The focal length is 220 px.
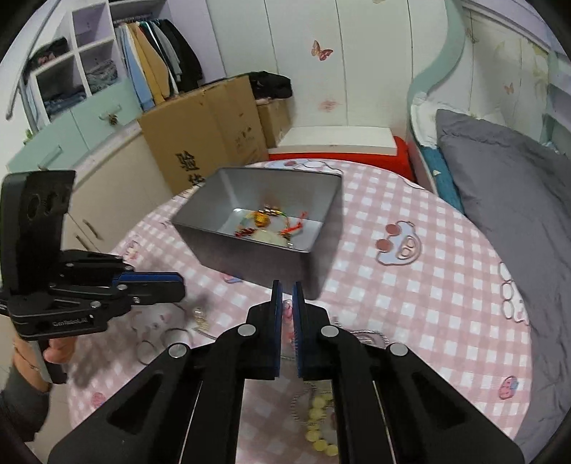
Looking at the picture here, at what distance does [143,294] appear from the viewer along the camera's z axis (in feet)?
0.41

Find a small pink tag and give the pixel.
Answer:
(287,308)

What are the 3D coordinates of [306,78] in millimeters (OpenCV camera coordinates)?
(122, -898, 1077)

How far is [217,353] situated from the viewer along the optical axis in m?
0.06

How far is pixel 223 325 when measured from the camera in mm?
180

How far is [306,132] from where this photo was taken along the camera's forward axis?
124.0 centimetres

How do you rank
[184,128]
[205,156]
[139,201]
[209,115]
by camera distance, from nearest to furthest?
[209,115]
[184,128]
[205,156]
[139,201]

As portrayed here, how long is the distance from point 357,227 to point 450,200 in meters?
0.62

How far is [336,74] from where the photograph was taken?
100.9cm

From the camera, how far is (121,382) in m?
0.14

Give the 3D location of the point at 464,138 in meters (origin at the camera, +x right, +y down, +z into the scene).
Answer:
(0.816, -0.428, 0.699)

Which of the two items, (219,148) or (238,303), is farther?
(219,148)

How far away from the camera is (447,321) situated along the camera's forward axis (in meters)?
0.14

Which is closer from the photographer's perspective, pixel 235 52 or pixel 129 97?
pixel 129 97

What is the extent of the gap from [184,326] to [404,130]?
1.44 meters

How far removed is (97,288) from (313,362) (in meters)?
0.14

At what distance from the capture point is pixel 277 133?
1132 millimetres

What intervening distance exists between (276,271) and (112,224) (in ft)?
3.08
